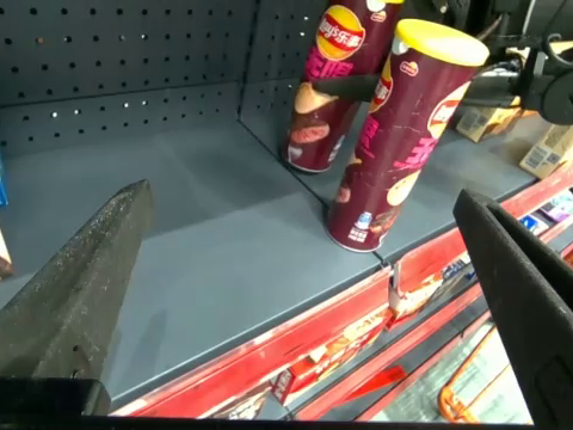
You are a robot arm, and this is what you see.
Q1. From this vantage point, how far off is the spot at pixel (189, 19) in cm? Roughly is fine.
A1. 42 centimetres.

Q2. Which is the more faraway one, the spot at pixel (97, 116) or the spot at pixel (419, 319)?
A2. The spot at pixel (419, 319).

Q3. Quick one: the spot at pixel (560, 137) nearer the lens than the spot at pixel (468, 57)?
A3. No.

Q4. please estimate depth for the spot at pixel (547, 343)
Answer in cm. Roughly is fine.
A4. 8 centimetres.

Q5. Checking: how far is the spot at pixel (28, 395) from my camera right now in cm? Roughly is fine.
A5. 6 centimetres.

